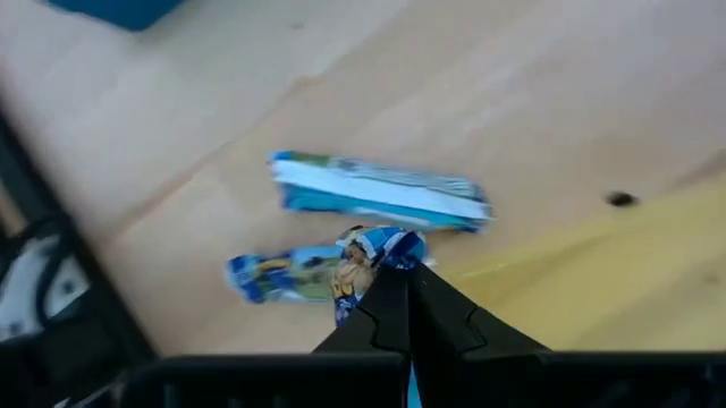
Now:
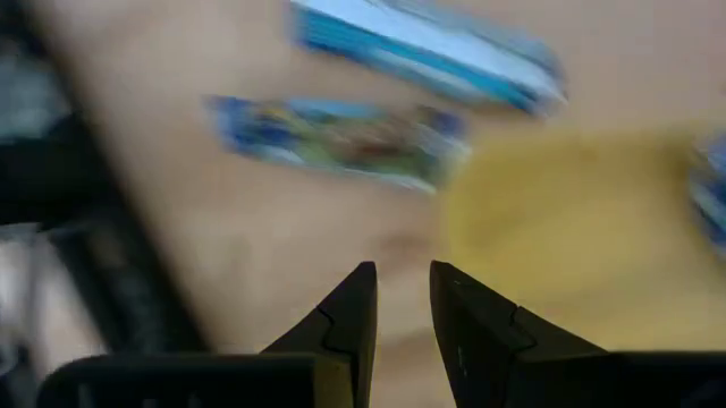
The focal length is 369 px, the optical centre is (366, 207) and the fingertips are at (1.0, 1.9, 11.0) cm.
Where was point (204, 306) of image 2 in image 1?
out of view
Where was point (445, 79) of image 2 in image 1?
[407, 220]
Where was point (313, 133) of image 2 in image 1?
[310, 273]
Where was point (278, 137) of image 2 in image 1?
[284, 282]
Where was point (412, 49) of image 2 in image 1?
[381, 204]
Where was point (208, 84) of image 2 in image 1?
[222, 248]
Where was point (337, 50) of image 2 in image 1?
[324, 210]
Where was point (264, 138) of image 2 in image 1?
[273, 284]
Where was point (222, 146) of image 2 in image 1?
[239, 296]
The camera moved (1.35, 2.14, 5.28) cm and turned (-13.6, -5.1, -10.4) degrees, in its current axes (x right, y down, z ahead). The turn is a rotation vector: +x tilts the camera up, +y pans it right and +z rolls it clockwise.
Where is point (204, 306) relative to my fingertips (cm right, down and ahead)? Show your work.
In image 1: out of view, so can't triangulate
Depth ~ 26.0 cm
Right of the camera = (x - centre x) * depth / focal length = (204 - 366) * 26.0 / 369 = -11.4 cm
Down from the camera = (y - centre y) * depth / focal length = (306 - 207) * 26.0 / 369 = 7.0 cm
Offset = (right, down, depth) - fingertips = (-11.4, 7.0, 26.0) - (1.0, 1.9, 11.0) = (-12.4, 5.1, 15.0) cm
Would the fingertips close on that exact spot? no
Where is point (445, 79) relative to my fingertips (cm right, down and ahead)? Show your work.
In image 1: (407, 220)
Lens distortion: small
With the camera's turn undone = (407, 220) rotated by (13.6, 5.1, 10.4) degrees = (447, 142)
Shift in y = 142 - 79 = 63 px
Pixels from centre = 142 - 207 = -65 px
Depth = (focal length * move down - pixels from centre * move ahead) / shift = (369 * 2.14 - (-65) * 5.28) / 63 = (789.66 - (-343.2)) / 63 = 1132.86 / 63 = 18.0 cm
Right of the camera = (x - centre x) * depth / focal length = (445 - 366) * 18.0 / 369 = 3.9 cm
Down from the camera = (y - centre y) * depth / focal length = (79 - 207) * 18.0 / 369 = -6.2 cm
Offset = (right, down, depth) - fingertips = (3.9, -6.2, 18.0) - (1.0, 1.9, 11.0) = (2.9, -8.1, 7.0) cm
Would the fingertips close on that exact spot? no
